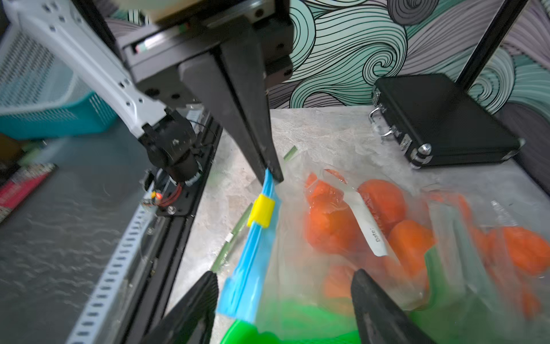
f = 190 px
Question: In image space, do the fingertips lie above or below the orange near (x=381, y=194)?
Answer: Below

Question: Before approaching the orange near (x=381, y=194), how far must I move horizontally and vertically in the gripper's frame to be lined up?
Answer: Right 5.4 in, then down 2.3 in

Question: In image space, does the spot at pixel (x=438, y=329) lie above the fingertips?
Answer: No

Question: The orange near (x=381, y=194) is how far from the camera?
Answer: 10.5 in

